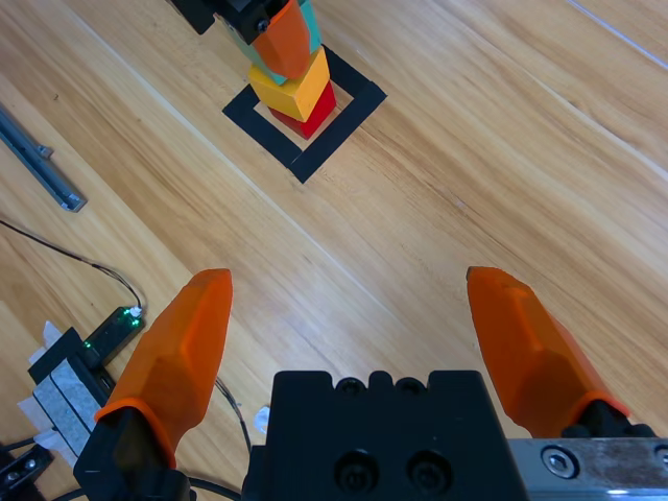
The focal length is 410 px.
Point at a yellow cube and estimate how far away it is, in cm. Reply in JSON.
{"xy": [295, 98], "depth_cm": 27.4}
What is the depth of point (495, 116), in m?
0.327
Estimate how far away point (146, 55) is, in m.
0.376
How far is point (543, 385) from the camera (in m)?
0.102
